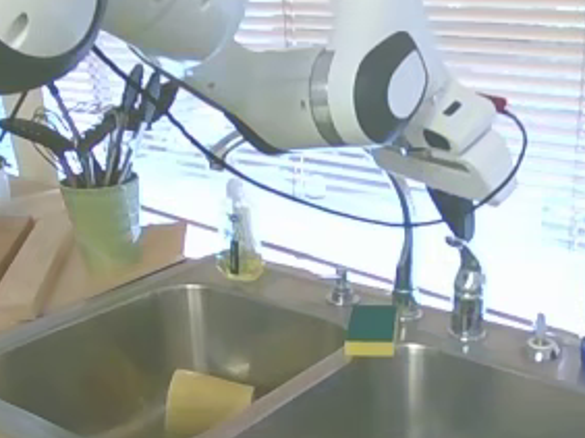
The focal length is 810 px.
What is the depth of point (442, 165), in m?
0.86
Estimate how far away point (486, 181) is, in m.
0.81
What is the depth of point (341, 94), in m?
0.70
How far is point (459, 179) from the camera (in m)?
0.85
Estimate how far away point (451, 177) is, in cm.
85.6
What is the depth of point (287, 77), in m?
0.73
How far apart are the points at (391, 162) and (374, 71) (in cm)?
24.3
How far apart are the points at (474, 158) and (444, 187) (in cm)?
8.8
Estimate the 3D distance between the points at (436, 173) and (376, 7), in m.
0.21
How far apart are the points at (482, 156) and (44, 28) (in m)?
0.50
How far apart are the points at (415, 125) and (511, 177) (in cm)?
11.3
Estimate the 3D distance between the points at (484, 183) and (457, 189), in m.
0.06
